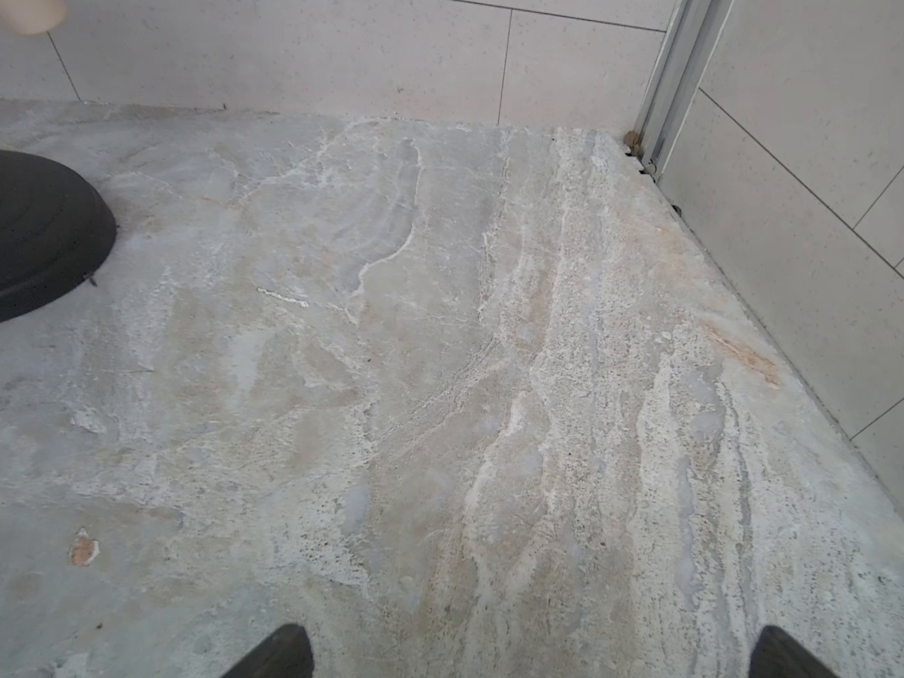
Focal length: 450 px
In its own frame, the gripper should go toward the black round-based stand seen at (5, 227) by 23.2 centimeters left and 5.8 centimeters up.
From the viewpoint of this photo, the black round-based stand is 20.8 centimeters away.
